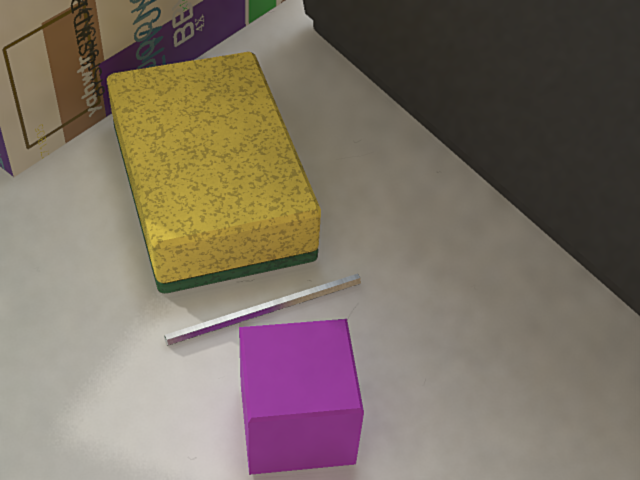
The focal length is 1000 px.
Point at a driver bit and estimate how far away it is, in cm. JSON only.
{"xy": [261, 309], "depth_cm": 38.7}
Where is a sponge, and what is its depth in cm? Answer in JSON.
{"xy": [212, 172], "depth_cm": 39.7}
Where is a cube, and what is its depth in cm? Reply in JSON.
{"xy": [299, 396], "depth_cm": 32.4}
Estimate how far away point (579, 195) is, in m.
0.381
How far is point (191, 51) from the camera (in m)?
0.481
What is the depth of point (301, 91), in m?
0.477
